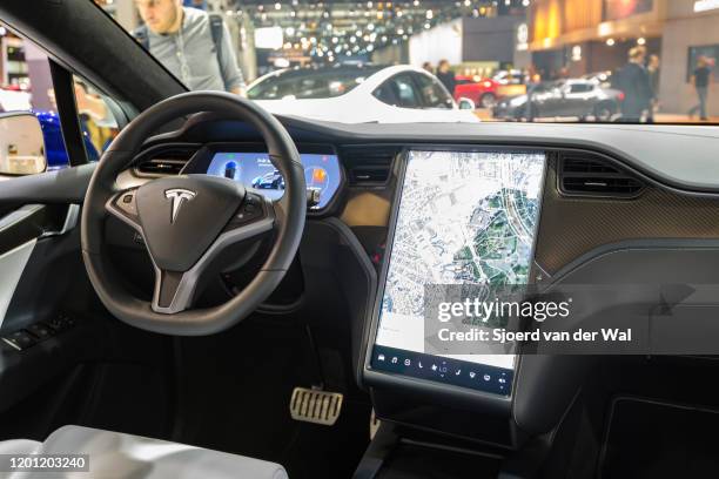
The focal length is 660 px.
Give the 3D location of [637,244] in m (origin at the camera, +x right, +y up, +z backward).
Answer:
(0.60, -0.01, -1.43)

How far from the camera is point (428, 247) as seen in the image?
156cm

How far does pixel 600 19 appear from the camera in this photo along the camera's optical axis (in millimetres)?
6855

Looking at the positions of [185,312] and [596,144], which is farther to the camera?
[596,144]

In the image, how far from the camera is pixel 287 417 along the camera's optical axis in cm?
220

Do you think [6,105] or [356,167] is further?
[6,105]

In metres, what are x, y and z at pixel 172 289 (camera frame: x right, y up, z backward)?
(-0.35, -0.09, -1.22)

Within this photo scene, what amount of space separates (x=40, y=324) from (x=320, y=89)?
4.23 m

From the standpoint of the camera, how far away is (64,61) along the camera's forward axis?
5.92ft

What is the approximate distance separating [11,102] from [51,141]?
0.75 feet

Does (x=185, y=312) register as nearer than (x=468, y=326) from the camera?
Yes

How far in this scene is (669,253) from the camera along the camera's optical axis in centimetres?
142

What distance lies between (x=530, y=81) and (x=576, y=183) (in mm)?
5337

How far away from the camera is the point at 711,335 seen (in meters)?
1.53

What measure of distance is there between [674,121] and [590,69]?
15.7ft

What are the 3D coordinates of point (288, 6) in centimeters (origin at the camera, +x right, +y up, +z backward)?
(-69, 227, -640)

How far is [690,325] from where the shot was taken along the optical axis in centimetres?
154

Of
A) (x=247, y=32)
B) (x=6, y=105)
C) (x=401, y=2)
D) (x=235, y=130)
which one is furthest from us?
(x=401, y=2)

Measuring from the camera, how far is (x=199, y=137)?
72.1 inches

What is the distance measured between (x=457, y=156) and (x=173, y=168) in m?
0.82

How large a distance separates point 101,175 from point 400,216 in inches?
26.9

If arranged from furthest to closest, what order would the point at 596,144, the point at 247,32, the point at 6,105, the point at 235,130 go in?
the point at 247,32 > the point at 6,105 > the point at 235,130 > the point at 596,144

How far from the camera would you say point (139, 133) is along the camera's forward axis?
1.36 meters
